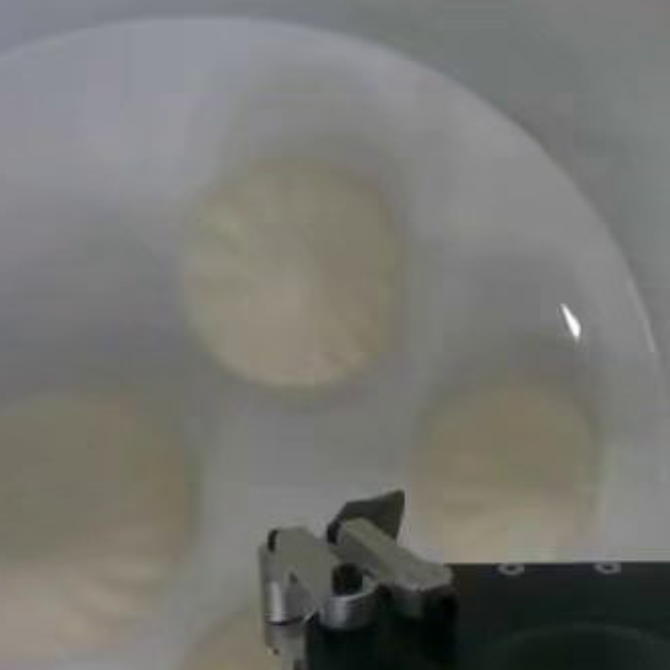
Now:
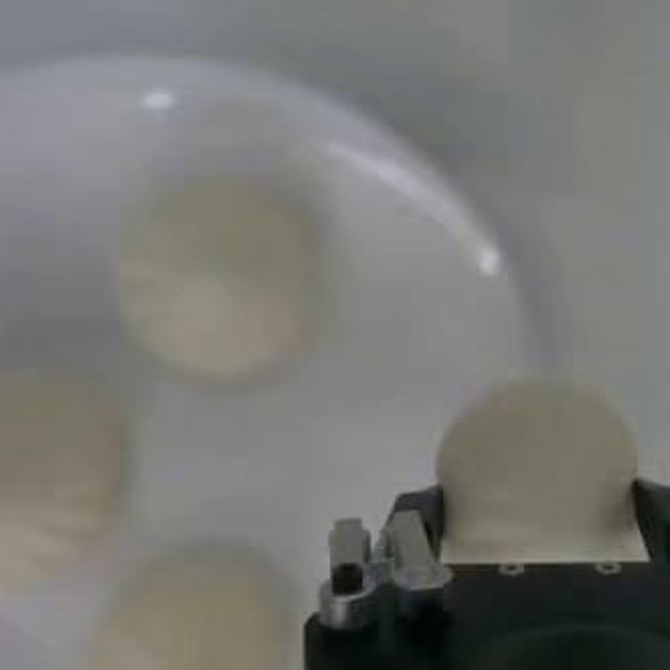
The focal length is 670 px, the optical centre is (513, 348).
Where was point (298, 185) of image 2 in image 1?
[387, 163]
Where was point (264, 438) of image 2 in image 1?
[353, 465]
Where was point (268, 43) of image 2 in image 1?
[346, 1]
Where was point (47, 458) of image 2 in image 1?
[104, 496]
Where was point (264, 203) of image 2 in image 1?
[348, 186]
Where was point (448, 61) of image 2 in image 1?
[547, 20]
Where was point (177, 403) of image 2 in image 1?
[252, 426]
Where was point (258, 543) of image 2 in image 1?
hidden
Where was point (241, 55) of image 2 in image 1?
[317, 15]
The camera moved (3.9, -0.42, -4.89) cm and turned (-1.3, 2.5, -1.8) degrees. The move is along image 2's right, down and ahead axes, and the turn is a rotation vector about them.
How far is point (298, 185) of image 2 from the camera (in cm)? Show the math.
Match in image 1: (387, 163)
Lens distortion: small
With the camera's turn undone = (387, 163) rotated by (1.3, -2.5, 1.8) degrees = (362, 140)
Parallax in x = 362 - 298 = 64 px
Pixels from centre = 362 - 513 = -151 px
Depth = (focal length × move right - pixels from centre × move ahead) / parallax = (670 × 3.9 - (-151) × (-4.89)) / 64 = (2613 - 738.39) / 64 = 1874.61 / 64 = 29.3 cm
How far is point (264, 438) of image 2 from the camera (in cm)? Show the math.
Match in image 1: (353, 465)
Lens distortion: small
With the camera's turn undone = (353, 465) rotated by (1.3, -2.5, 1.8) degrees = (319, 445)
Parallax in x = 319 - 264 = 55 px
Pixels from centre = 319 - 513 = -194 px
Depth = (focal length × move right - pixels from centre × move ahead) / parallax = (670 × 3.9 - (-194) × (-4.89)) / 55 = (2613 - 948.66) / 55 = 1664.34 / 55 = 30.3 cm
